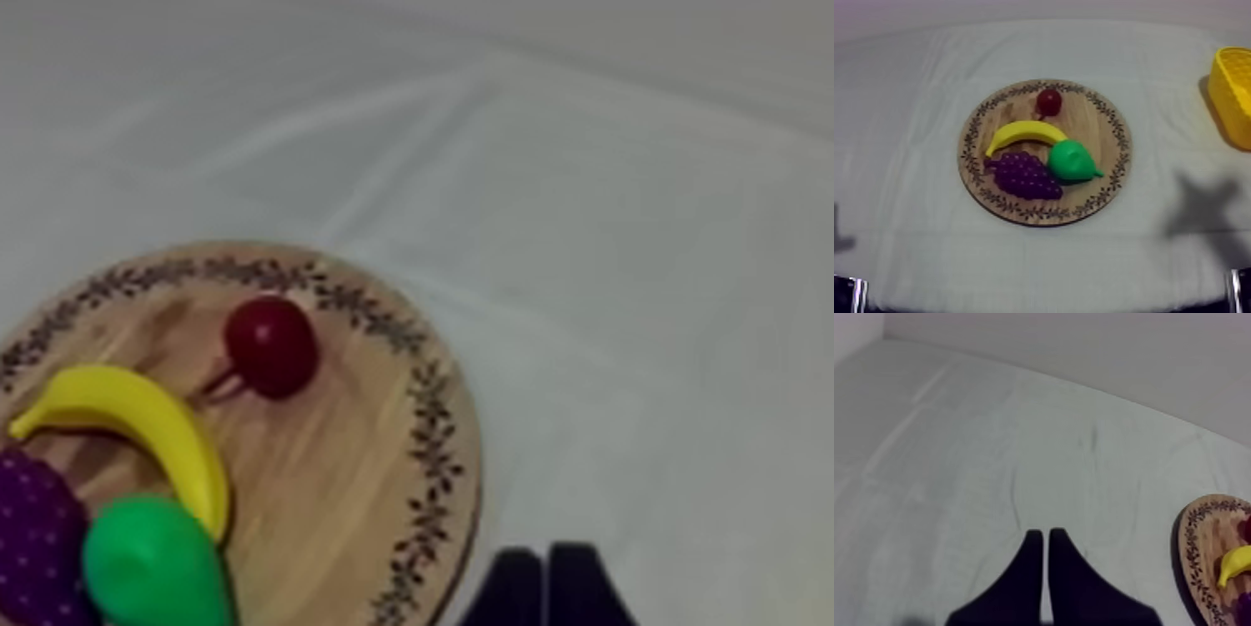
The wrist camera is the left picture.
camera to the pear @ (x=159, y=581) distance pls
Around 15.2 inches.
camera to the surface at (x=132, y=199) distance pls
Around 24.1 inches.
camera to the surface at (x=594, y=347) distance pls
Around 19.9 inches.
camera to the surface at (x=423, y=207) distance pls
Around 22.9 inches.
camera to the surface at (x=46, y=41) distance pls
Around 29.5 inches.
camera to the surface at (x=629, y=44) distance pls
Around 24.8 inches.
